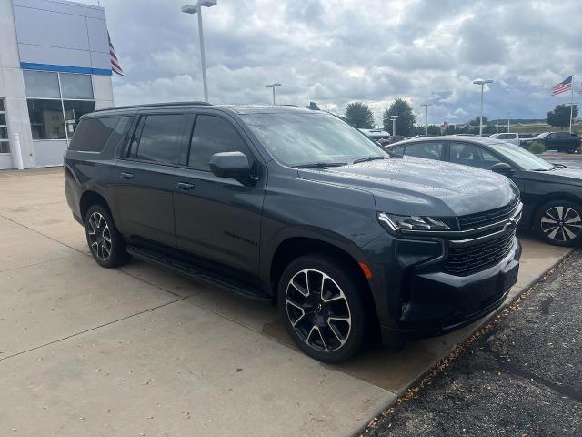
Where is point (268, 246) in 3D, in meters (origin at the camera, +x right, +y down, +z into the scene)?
(-0.17, 0.21, 3.69)

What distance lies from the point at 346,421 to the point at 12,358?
2554mm

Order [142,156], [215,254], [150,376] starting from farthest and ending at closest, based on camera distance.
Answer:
[142,156]
[215,254]
[150,376]

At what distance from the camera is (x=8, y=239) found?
24.2 feet

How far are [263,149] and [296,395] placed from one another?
186 centimetres

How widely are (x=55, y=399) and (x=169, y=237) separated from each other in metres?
1.85

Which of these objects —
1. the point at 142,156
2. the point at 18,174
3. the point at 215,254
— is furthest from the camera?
the point at 18,174

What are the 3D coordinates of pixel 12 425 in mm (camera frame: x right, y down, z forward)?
(-1641, 1218, 2875)

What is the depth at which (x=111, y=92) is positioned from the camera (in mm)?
22500

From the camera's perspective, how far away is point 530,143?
34.9 m

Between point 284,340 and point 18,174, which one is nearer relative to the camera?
point 284,340

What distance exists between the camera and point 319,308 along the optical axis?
11.5ft

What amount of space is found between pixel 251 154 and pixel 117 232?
239 cm

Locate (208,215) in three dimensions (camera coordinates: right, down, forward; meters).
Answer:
(-0.70, -0.03, 4.16)

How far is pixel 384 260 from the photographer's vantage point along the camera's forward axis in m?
3.02

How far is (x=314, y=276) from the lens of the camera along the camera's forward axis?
3.49 m

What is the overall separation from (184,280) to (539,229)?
488cm

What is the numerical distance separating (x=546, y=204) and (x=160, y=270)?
5201 mm

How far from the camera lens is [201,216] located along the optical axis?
4234mm

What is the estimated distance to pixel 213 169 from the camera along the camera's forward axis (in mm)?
3695

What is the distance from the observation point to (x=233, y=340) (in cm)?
392

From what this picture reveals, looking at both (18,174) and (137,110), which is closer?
(137,110)

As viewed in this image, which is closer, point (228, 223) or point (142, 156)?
point (228, 223)
